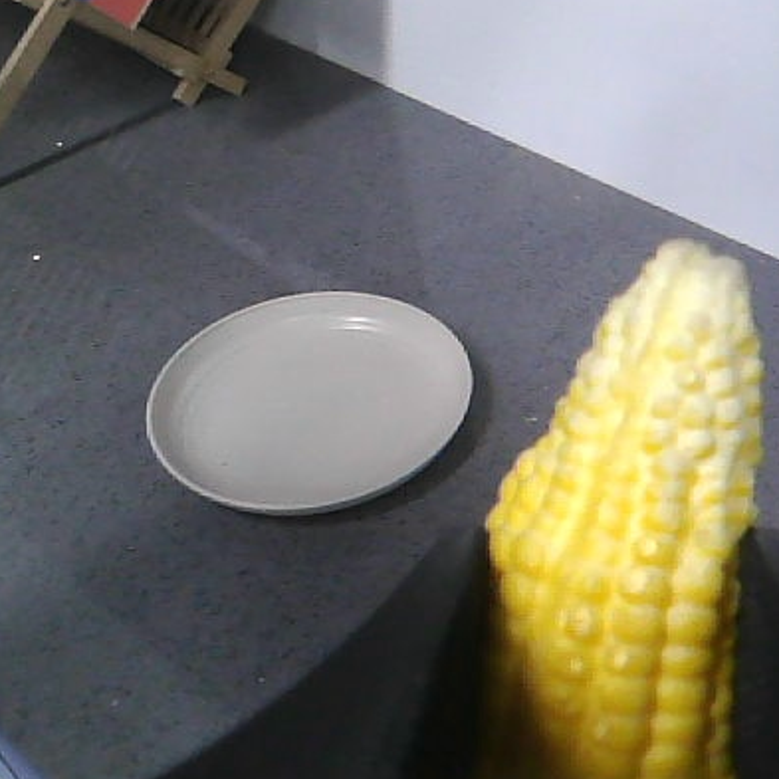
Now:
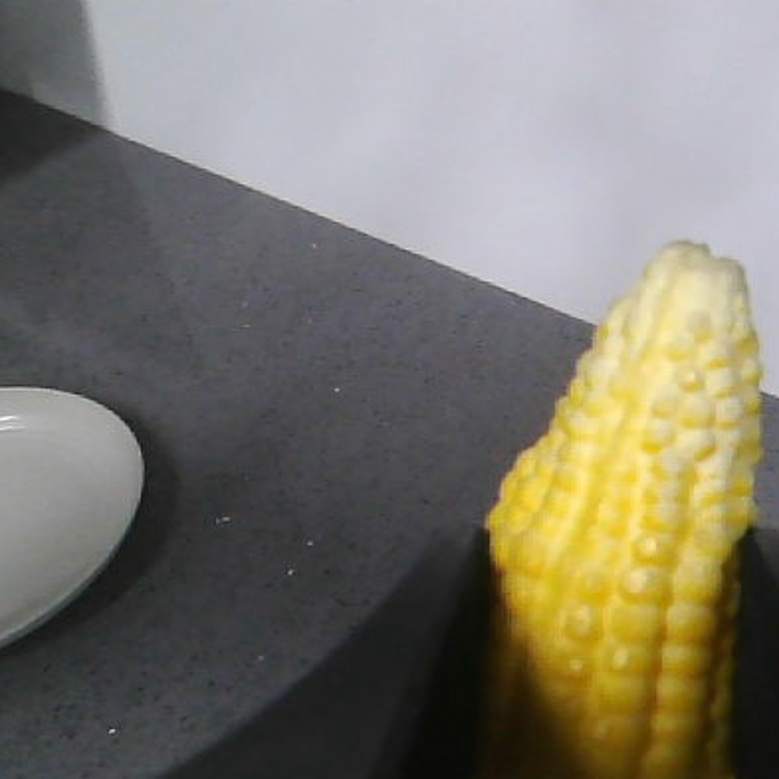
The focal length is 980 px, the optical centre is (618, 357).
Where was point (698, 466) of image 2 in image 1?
moved
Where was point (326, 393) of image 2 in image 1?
hidden
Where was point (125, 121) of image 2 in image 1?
[403, 77]
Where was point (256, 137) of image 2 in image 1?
[530, 97]
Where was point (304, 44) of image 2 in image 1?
[596, 14]
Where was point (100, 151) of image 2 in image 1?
[380, 103]
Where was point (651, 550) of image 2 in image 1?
moved
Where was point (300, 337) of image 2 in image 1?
[575, 275]
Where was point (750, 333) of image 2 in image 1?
moved
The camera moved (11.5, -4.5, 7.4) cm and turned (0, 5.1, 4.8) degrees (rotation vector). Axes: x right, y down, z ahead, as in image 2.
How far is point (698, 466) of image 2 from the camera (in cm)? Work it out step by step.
In image 1: it moved, so can't triangulate
Estimated depth ~ 10.6 cm
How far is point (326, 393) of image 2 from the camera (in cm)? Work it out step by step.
In image 1: hidden, so can't triangulate
Estimated depth ~ 64.5 cm
